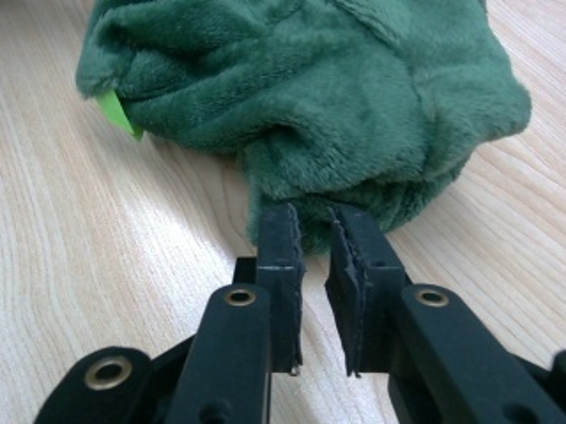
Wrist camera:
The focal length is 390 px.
estimated depth of the small bright lime-green tag located at 117,112: 0.135 meters
the surface at 221,124 depth: 0.123 meters
the surface at 209,274 camera depth: 0.137 meters
the surface at 413,334 distance from lens: 0.063 meters
closer to camera (the surface at 367,262 vs the surface at 128,248): the surface at 367,262
the surface at 168,195 depth (from camera): 0.153 meters
